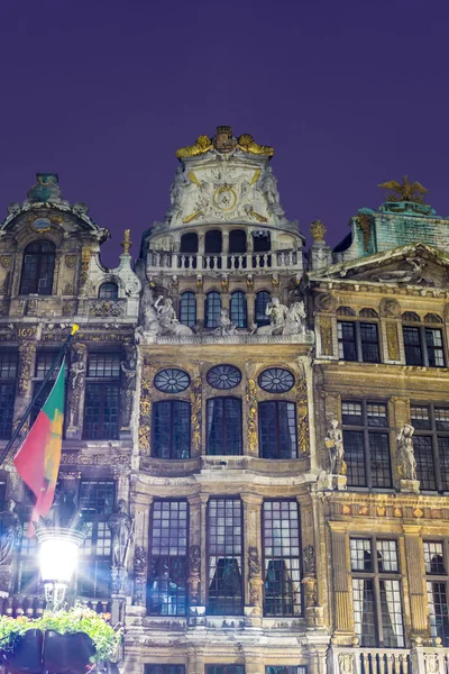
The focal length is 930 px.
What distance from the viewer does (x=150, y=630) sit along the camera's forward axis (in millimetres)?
29016

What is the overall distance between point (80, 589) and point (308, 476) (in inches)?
322

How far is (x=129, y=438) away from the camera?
102 ft

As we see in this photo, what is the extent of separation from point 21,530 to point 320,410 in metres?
10.7

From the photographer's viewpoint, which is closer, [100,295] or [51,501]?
[51,501]

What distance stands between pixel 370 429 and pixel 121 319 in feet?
31.3

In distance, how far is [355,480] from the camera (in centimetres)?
3152

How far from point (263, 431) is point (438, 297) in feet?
28.0

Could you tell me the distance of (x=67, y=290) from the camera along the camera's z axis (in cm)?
3397

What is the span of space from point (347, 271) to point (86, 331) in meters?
9.68

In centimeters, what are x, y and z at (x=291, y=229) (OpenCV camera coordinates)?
(251, -402, 3491)

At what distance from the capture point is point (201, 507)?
30.5 meters

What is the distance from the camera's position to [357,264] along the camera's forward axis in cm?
3391

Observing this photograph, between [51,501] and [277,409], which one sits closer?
[51,501]

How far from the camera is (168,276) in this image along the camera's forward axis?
34.2 m

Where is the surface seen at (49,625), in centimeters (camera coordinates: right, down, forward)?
(-303, 501, 1617)

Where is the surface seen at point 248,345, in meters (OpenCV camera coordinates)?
(0.84, 0.29, 32.50)

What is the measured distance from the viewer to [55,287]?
1339 inches

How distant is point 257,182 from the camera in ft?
118

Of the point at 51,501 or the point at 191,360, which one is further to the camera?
the point at 191,360

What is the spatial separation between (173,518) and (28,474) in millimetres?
6632
